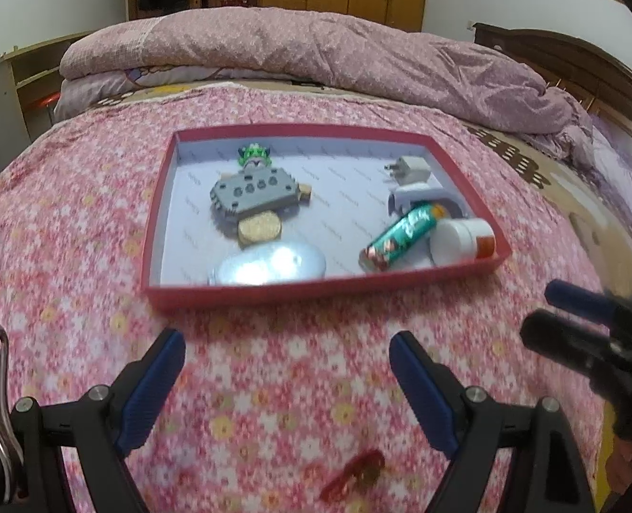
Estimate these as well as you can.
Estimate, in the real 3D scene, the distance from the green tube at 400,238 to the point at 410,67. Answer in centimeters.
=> 63.9
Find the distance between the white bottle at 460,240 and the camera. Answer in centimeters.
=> 19.4
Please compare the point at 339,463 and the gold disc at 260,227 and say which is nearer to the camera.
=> point at 339,463
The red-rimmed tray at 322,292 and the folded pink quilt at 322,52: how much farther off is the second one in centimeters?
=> 41.1
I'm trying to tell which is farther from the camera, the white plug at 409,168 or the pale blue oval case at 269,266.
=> white plug
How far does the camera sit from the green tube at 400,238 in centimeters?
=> 21.0
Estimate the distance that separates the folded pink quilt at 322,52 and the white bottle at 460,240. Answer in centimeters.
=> 63.5
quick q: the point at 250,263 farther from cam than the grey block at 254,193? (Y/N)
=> N
